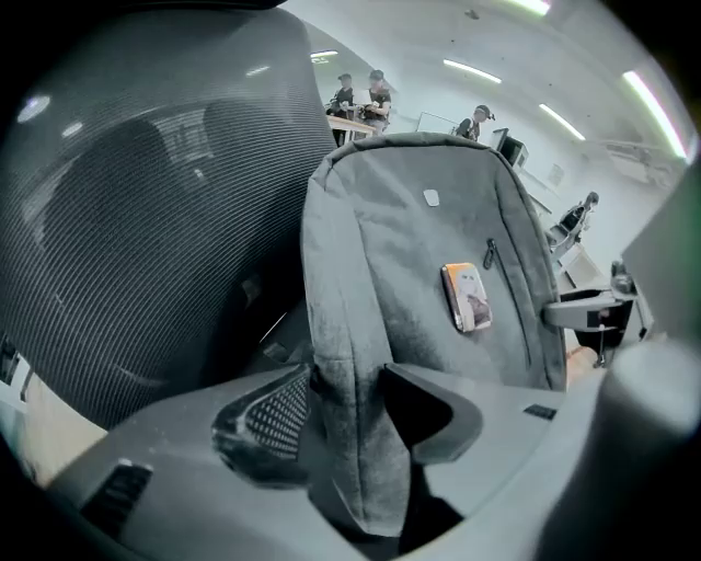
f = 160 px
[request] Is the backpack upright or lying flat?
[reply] The backpack is upright.
[request] Which is further off, the spot at (230, 274) or the spot at (334, 338)?
[reply] spot at (230, 274)
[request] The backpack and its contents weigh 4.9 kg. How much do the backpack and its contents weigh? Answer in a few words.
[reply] 4.9 kg
[request] Find the distance between the spot at (436, 226) and the camera. Report lengths in cm.
[reply] 17.0
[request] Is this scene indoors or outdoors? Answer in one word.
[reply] Indoors
[request] I'm checking: the backpack at (427, 275) further than 7.4 cm from the camera?
[reply] yes
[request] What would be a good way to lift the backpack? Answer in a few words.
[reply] Grip its top edge firmly
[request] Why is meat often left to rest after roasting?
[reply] Resting helps the meat keep its juices when it is cut.
